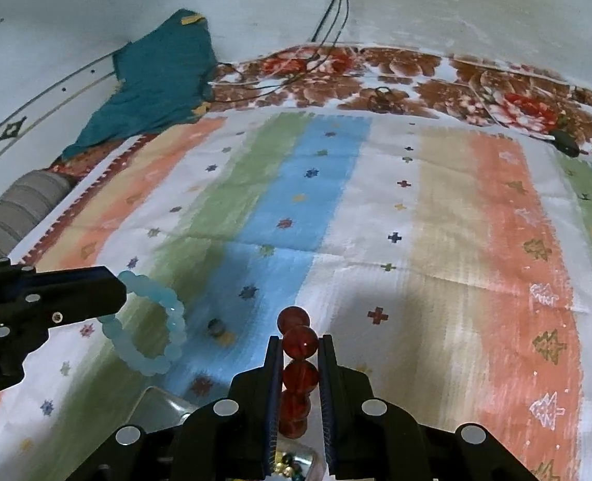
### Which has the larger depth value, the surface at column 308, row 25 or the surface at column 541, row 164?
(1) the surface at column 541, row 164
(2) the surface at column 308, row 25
(2) the surface at column 308, row 25

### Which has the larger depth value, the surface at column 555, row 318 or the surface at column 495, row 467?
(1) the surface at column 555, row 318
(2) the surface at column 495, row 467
(1) the surface at column 555, row 318

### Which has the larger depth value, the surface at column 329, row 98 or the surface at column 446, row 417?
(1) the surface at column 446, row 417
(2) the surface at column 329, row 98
(2) the surface at column 329, row 98

